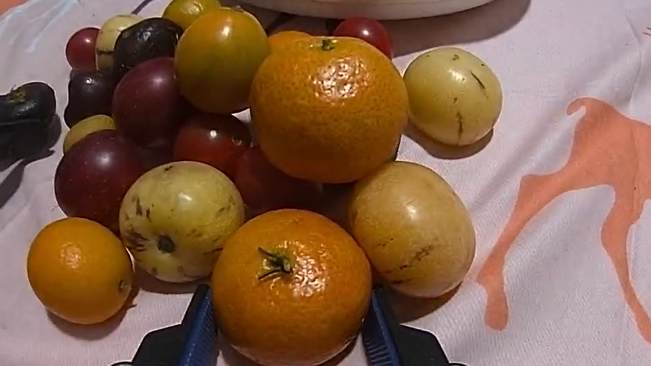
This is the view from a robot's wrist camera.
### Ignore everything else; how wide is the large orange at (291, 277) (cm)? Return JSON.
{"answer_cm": 4.1}

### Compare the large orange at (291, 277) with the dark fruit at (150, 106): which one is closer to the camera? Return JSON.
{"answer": "large orange"}

